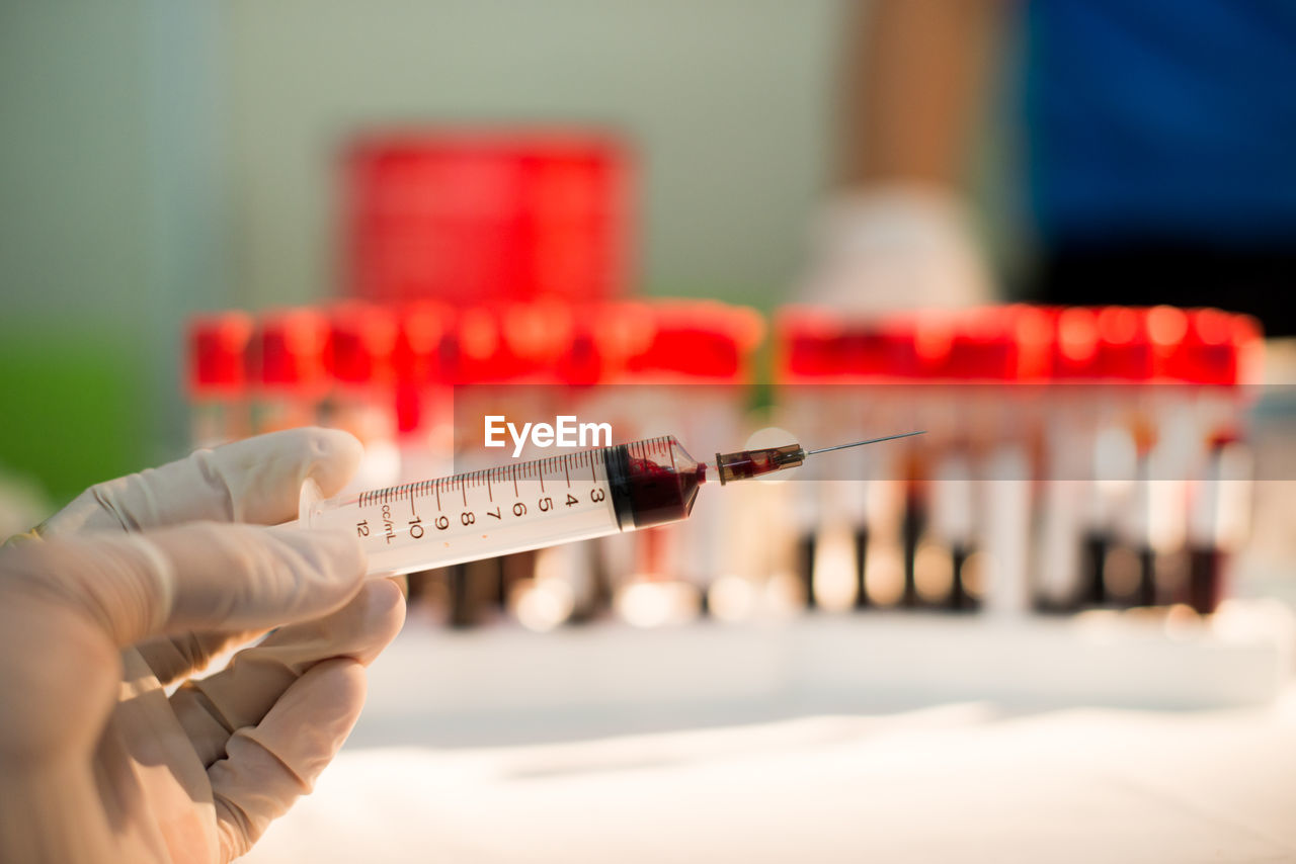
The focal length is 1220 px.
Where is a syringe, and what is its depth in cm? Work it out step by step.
Position in the image: (537, 504)
Endpoints: (304, 525), (915, 431)
Apparent span = sqrt((915 - 304)^2 + (525 - 431)^2) = 618 px
Real span: about 11.9 cm
Distance from the camera = focal length * real span / apparent span = 1220 * 11.9 / 618 = 23.5 cm
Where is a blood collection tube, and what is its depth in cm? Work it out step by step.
Position in the image: (1007, 446)
Endpoints: (1004, 614), (1009, 306)
Apparent span = sqrt((1009 - 1004)^2 + (614 - 306)^2) = 308 px
Real span: about 8.4 cm
Distance from the camera = focal length * real span / apparent span = 1220 * 8.4 / 308 = 33.3 cm
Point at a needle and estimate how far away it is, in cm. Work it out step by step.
Position in the image: (865, 442)
Endpoints: (806, 453), (925, 430)
Apparent span = sqrt((925 - 806)^2 + (453 - 430)^2) = 121 px
Real span: about 2.3 cm
Distance from the camera = focal length * real span / apparent span = 1220 * 2.3 / 121 = 23.2 cm
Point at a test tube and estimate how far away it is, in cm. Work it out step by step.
Position in the image: (365, 387)
Endpoints: (355, 300), (374, 488)
Apparent span = sqrt((374 - 355)^2 + (488 - 300)^2) = 189 px
Real span: about 4.9 cm
Distance from the camera = focal length * real span / apparent span = 1220 * 4.9 / 189 = 31.6 cm
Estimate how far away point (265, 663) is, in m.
0.235
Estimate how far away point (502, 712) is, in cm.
31.2
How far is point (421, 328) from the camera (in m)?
0.320
